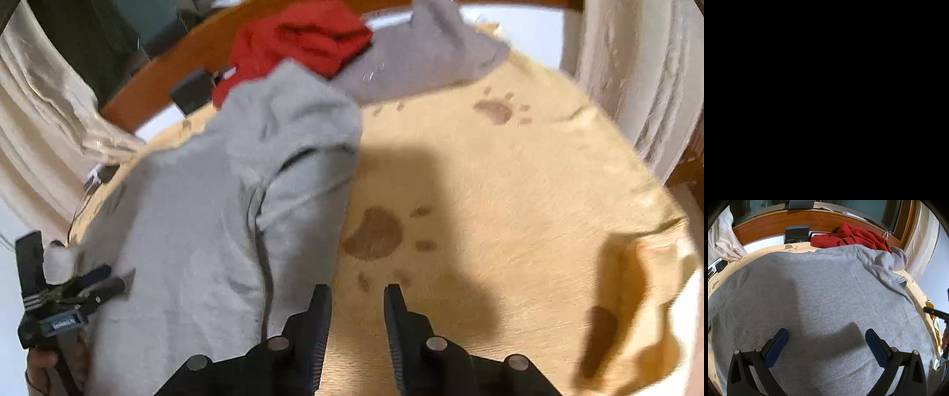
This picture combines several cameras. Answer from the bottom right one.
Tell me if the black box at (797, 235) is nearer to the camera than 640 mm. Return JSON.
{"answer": true}

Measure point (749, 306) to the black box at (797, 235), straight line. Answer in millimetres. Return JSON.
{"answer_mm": 319}

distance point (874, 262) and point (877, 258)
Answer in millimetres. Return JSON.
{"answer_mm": 18}

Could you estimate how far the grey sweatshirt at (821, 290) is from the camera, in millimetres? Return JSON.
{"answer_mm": 158}

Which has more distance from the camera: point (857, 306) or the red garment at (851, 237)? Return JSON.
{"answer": "red garment at (851, 237)"}

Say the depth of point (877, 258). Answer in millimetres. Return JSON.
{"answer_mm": 234}

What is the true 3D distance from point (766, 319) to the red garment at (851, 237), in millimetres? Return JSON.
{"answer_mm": 328}

